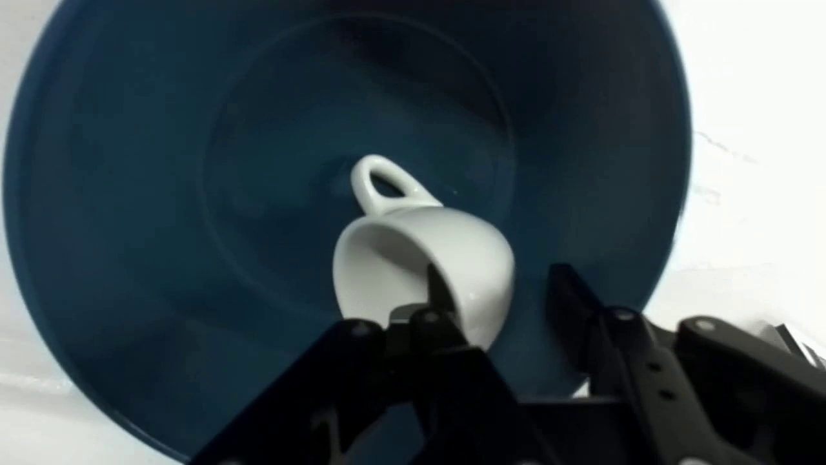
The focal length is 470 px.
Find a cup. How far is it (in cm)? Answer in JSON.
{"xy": [474, 252], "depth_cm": 15.8}
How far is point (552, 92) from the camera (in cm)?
16.1
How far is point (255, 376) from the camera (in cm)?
16.5
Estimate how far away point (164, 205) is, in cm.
14.5
